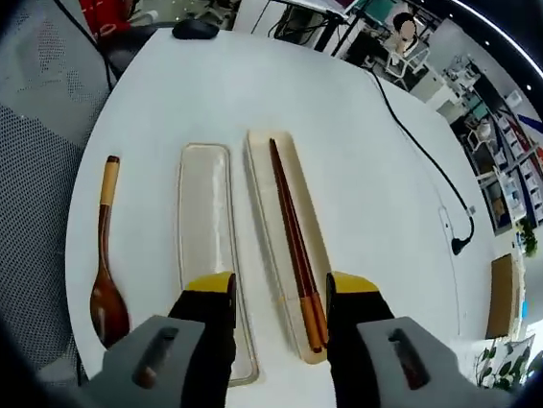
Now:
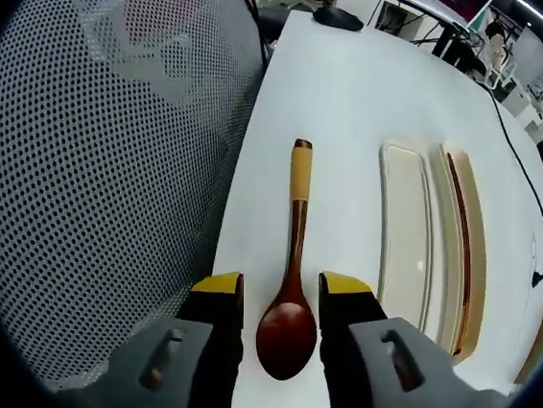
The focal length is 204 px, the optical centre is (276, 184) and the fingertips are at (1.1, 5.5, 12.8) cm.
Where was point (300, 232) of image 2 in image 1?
[103, 230]
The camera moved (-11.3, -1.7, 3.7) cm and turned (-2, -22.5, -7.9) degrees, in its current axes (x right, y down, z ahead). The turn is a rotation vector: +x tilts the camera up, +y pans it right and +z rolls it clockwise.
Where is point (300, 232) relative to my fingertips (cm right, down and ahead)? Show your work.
Match in image 1: (103, 230)
Lens distortion: too large to triangulate
Estimated depth ~ 14.0 cm
Right of the camera = (x - centre x) * depth / focal length = (300 - 276) * 14.0 / 204 = 1.6 cm
Down from the camera = (y - centre y) * depth / focal length = (232 - 184) * 14.0 / 204 = 3.3 cm
Offset = (right, down, depth) - fingertips = (1.6, 3.3, 14.0) - (1.1, 5.5, 12.8) = (0.5, -2.2, 1.2) cm
Is that point where the fingertips would close? no
